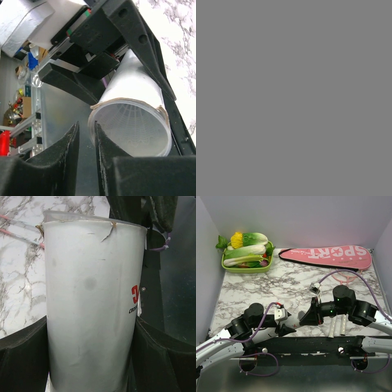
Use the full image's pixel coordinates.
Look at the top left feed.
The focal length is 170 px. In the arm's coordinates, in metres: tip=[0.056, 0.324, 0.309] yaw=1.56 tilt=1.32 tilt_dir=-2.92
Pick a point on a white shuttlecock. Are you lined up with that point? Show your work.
White shuttlecock: at (138, 136)
Going straight down, the gripper lands at: (183, 149)
Offset right in the picture ~ 0.029 m, ignoring height (the point only appears left of the landing spot because of the viewpoint)
Offset up in the picture ~ -0.007 m, ignoring height (the point only appears above the landing spot because of the viewpoint)
Picture right, in the arm's axes = (cos(yaw), sin(yaw)) = (cos(1.56), sin(1.56)) = (0.011, 1.000)
Picture up, in the arm's axes = (-sin(yaw), cos(yaw)) = (-1.000, 0.011)
Move = offset right * picture right + offset up * picture up = 0.029 * (0.011, 1.000) + (-0.007) * (-1.000, 0.011) = (0.007, 0.029) m
New position = tip + move = (0.056, 0.324) + (0.007, 0.029) = (0.063, 0.353) m
Length of the move = sqrt(0.007**2 + 0.029**2) = 0.030 m
Lined up (within 0.02 m)? 0.030 >= 0.02, so no
